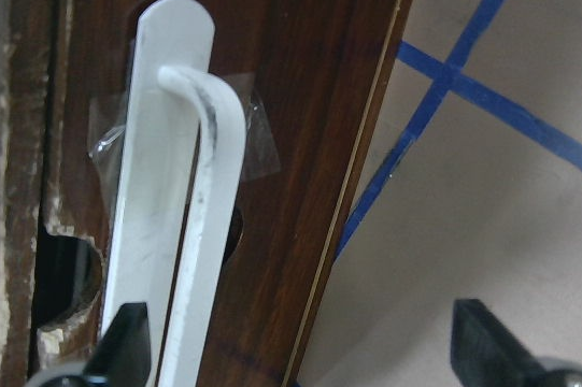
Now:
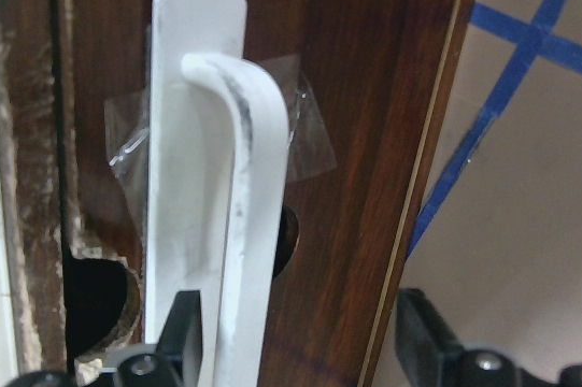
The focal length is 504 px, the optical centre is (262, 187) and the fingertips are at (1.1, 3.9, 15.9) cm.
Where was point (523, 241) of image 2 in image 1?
[431, 246]
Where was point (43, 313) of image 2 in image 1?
[15, 283]
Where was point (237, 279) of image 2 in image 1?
[194, 256]
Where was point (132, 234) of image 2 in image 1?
[102, 217]
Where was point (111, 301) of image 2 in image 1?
[76, 275]
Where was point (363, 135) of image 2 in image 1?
[303, 147]
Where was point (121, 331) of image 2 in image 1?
[81, 305]
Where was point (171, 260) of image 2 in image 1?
[133, 242]
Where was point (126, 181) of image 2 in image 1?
[102, 169]
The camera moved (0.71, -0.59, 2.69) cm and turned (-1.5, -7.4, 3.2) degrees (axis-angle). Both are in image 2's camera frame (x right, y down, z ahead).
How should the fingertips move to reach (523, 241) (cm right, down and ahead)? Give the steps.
Same point in image 1: (431, 246)
Lens distortion: small
With the camera's turn undone = (431, 246) rotated by (1.5, 7.4, -3.2) degrees = (509, 224)
Parallax in y = 224 - 241 = -17 px
Pixels from centre = 224 - 187 = 37 px
Depth = (focal length * move down - pixels from centre * move ahead) / parallax = (504 * (-0.59) - 37 * 2.69) / (-17) = (-297.36 - 99.53) / (-17) = -396.89 / (-17) = 23.3 cm
Right of the camera = (x - centre x) * depth / focal length = (523 - 262) * 23.3 / 504 = 12.1 cm
Down from the camera = (y - centre y) * depth / focal length = (241 - 187) * 23.3 / 504 = 2.5 cm
Offset = (right, down, depth) - fingertips = (12.1, 2.5, 23.3) - (1.1, 3.9, 15.9) = (11.0, -1.4, 7.4) cm
Between the fingers? no
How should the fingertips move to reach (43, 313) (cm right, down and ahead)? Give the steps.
Same point in image 1: (15, 283)
Lens distortion: small
With the camera's turn undone = (15, 283) rotated by (1.5, 7.4, -3.2) degrees = (97, 276)
Parallax in x = 97 - 43 = 54 px
Pixels from centre = 97 - 262 = -165 px
Depth = (focal length * move right - pixels from centre * move ahead) / parallax = (504 * 0.71 - (-165) * 2.69) / 54 = (357.84 - (-443.85)) / 54 = 801.69 / 54 = 14.8 cm
Right of the camera = (x - centre x) * depth / focal length = (43 - 262) * 14.8 / 504 = -6.4 cm
Down from the camera = (y - centre y) * depth / focal length = (313 - 187) * 14.8 / 504 = 3.7 cm
Offset = (right, down, depth) - fingertips = (-6.4, 3.7, 14.8) - (1.1, 3.9, 15.9) = (-7.5, -0.2, -1.1) cm
Between the fingers? no
